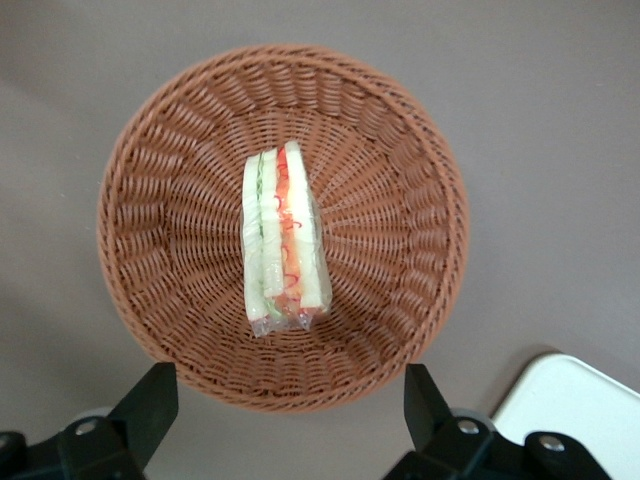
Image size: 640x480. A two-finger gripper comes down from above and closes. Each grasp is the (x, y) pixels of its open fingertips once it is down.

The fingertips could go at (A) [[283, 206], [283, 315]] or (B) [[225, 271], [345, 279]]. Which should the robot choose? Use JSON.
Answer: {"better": "B", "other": "finger_hits_object"}

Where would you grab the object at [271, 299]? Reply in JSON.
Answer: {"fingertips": [[231, 263], [333, 240]]}

